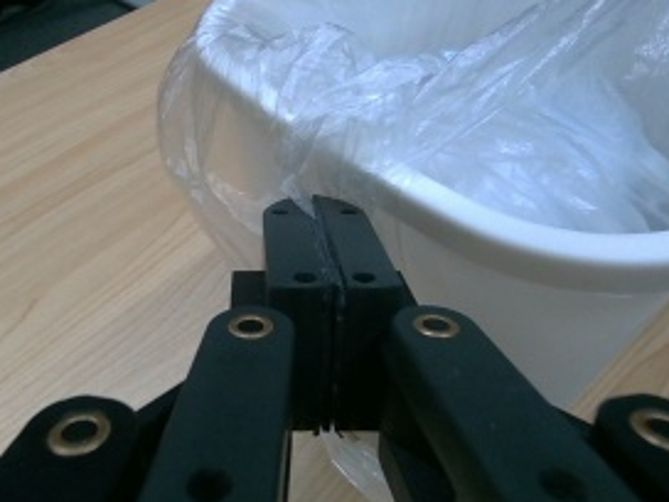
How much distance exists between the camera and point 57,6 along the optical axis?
6.382 feet

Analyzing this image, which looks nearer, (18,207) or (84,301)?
(84,301)

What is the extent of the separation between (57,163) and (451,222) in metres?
0.33

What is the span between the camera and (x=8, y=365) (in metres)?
0.24

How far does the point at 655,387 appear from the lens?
0.782ft

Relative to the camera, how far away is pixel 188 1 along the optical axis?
0.48 metres

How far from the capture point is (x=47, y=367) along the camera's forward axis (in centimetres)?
23.8

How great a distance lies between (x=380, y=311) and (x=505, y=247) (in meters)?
0.02

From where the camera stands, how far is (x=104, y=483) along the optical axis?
0.05 m

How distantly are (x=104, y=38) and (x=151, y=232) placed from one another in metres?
0.25

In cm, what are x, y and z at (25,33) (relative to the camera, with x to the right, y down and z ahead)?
(-113.4, -80.3, 181.4)

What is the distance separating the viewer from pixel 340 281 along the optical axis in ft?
0.27

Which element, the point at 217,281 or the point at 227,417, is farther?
the point at 217,281

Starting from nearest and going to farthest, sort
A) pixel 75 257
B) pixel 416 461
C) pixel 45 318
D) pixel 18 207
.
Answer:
pixel 416 461
pixel 45 318
pixel 75 257
pixel 18 207

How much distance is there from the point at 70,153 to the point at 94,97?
2.63 inches

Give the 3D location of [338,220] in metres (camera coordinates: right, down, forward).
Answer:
(0.000, -0.005, 0.095)

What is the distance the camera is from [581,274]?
0.247 ft

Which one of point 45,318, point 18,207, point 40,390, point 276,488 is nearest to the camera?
point 276,488

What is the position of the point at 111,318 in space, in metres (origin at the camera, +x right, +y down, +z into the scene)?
(-0.111, 0.034, 0.257)

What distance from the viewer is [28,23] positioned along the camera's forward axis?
6.099 feet

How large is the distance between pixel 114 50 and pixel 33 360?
0.29 metres

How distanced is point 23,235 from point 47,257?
0.091 ft

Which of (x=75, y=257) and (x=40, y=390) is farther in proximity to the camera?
(x=75, y=257)
